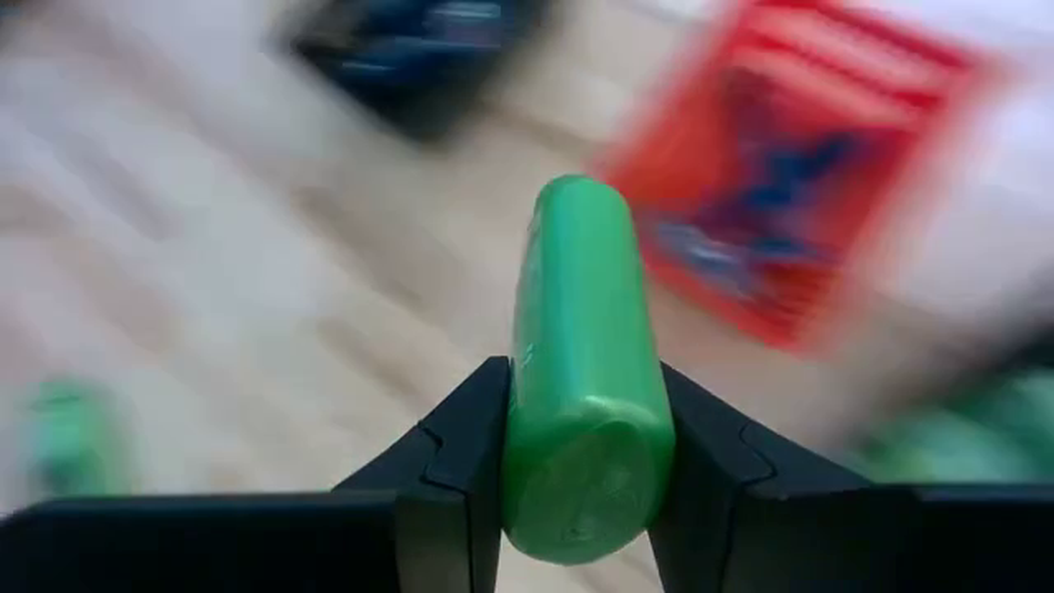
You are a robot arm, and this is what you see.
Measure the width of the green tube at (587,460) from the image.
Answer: 0.9 inches
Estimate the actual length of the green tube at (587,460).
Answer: 2.9 inches
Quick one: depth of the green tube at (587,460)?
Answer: 3.0 inches
